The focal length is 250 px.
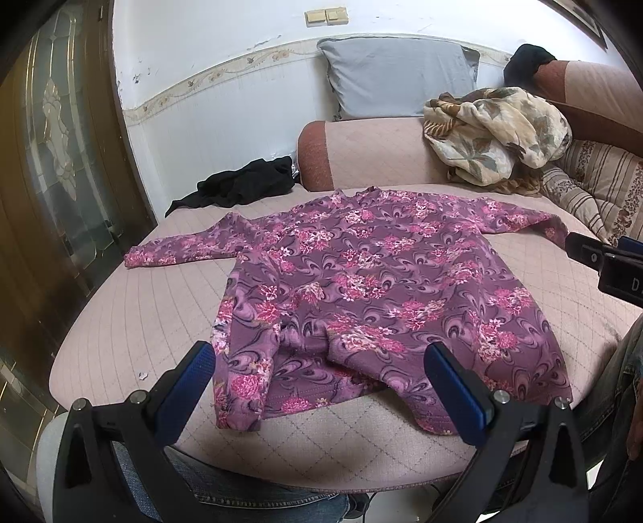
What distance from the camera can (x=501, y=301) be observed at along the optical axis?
0.808 feet

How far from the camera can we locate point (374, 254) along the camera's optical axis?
1.253 ft

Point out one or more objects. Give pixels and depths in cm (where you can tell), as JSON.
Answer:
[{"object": "pink quilted bed", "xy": [132, 314], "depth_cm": 33.9}, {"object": "grey pillow", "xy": [398, 76], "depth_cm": 64.6}, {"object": "black garment", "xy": [241, 185], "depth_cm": 66.9}, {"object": "dark wooden door", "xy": [48, 169]}, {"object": "pink bolster", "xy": [373, 153], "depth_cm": 67.7}]

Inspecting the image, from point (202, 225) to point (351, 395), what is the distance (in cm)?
59.1

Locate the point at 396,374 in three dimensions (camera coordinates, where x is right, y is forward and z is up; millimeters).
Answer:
(60, 174, -81)

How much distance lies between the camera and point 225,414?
0.157 meters

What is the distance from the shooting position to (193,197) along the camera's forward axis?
30.67 inches

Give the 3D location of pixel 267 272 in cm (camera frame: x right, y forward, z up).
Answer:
(-5.3, 25.0, -0.3)

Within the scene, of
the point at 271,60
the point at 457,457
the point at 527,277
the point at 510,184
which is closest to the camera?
the point at 457,457

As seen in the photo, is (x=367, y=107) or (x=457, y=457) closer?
(x=457, y=457)

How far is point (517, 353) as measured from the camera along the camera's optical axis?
0.186 metres

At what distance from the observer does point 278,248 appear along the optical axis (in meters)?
0.383

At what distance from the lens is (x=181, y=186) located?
106.1cm

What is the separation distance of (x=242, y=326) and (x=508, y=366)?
25.6cm

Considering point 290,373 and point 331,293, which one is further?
point 331,293

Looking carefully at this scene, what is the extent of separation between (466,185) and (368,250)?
47.2 centimetres

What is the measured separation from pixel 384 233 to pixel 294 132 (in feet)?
2.388

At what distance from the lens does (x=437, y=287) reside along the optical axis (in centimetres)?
29.1
